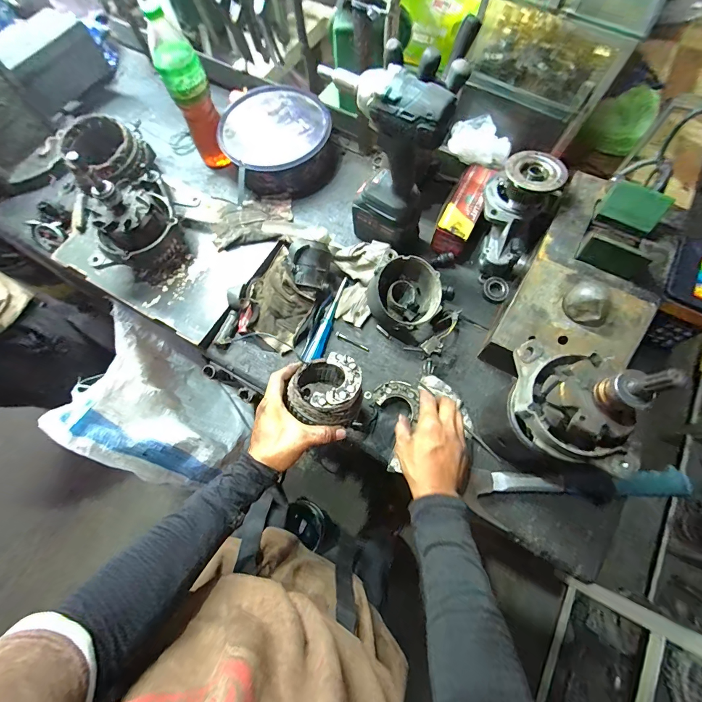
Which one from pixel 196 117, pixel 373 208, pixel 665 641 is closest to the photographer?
pixel 373 208

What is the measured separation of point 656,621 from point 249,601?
112.2 centimetres

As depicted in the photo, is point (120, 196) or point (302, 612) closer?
point (302, 612)

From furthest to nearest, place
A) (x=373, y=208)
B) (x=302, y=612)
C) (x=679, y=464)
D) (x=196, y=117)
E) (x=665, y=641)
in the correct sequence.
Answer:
1. (x=679, y=464)
2. (x=665, y=641)
3. (x=196, y=117)
4. (x=373, y=208)
5. (x=302, y=612)

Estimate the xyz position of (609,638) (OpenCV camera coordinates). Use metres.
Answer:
(0.752, 0.837, 0.977)

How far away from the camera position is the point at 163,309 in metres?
0.626

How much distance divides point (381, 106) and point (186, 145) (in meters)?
0.615

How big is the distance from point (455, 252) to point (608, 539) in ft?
1.740

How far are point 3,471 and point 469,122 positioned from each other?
2.061 m

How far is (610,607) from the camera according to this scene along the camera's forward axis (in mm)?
1012

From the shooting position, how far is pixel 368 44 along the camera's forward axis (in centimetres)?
56.3

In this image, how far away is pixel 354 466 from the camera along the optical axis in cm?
137.5

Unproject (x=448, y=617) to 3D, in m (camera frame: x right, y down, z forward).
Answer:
(0.094, 0.259, 0.326)

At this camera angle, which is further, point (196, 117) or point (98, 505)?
point (98, 505)

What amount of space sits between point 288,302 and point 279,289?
29 millimetres

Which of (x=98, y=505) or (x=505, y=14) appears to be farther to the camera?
(x=98, y=505)

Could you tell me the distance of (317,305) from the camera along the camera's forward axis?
61.1cm

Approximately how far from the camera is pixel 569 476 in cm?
50.0

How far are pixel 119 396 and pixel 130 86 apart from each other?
2.706ft

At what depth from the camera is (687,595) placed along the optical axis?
3.500ft

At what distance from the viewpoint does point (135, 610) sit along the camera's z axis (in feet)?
1.078

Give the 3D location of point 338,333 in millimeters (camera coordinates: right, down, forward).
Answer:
(-24, -33, 616)

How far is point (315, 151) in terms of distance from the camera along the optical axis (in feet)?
2.187
